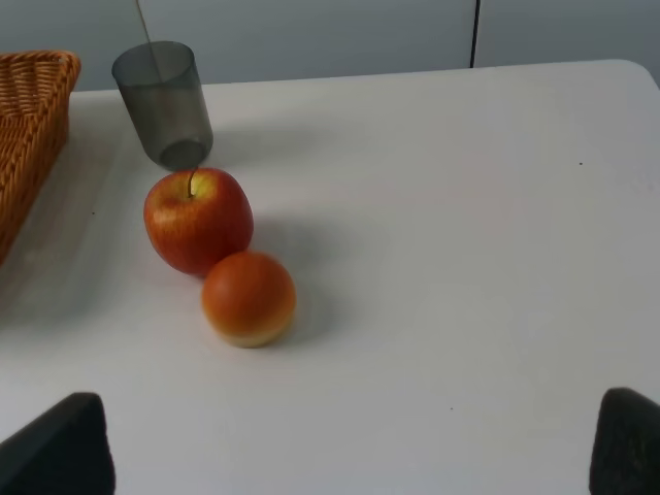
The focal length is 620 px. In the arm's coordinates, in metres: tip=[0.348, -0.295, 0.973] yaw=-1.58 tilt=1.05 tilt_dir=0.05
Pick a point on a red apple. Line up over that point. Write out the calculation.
Red apple: pixel (198, 219)
Spot straight below the gripper: below the image
Gap right in the image ≈ -0.116 m
Gap up in the image ≈ 0.235 m
Image right, in the arm's axes = (cos(yaw), sin(yaw)) = (cos(-1.58), sin(-1.58)) = (-0.009, -1.000)
Image up, in the arm's axes = (-sin(yaw), cos(yaw)) = (1.000, -0.009)
Move = gap right * image right + gap up * image up = -0.116 * (-0.009, -1.000) + 0.235 * (1.000, -0.009) = (0.236, 0.114) m
Target = tip + move = (0.348, -0.295) + (0.236, 0.114) = (0.584, -0.181) m
Distance to move = sqrt(0.236^2 + 0.114^2) = 0.262 m
Lined up before moving (within 0.02 m)? 0.262 >= 0.02, so no
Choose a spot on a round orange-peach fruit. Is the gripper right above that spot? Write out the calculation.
Round orange-peach fruit: pixel (249, 299)
Spot straight below the gripper: below the image
Gap right in the image ≈ -0.080 m
Gap up in the image ≈ 0.176 m
Image right, in the arm's axes = (cos(yaw), sin(yaw)) = (cos(-1.58), sin(-1.58)) = (-0.009, -1.000)
Image up, in the arm's axes = (-sin(yaw), cos(yaw)) = (1.000, -0.009)
Move = gap right * image right + gap up * image up = -0.080 * (-0.009, -1.000) + 0.176 * (1.000, -0.009) = (0.177, 0.078) m
Target = tip + move = (0.348, -0.295) + (0.177, 0.078) = (0.525, -0.217) m
Distance to move = sqrt(0.177^2 + 0.078^2) = 0.193 m
Lined up (within 0.02 m)? 0.193 >= 0.02, so no
